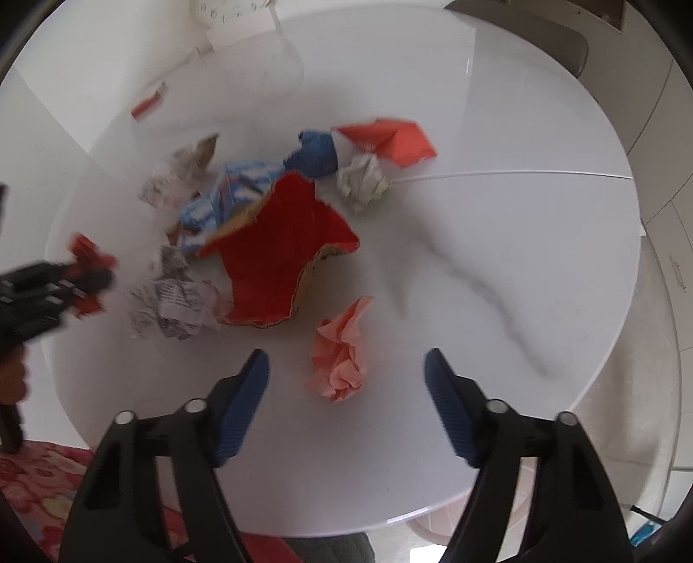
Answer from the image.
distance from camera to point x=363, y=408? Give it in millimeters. 141mm
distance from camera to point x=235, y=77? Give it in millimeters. 326mm
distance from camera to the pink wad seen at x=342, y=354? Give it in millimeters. 138mm
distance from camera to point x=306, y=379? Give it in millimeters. 151mm
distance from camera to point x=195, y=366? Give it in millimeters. 164mm
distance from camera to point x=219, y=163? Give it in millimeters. 232mm
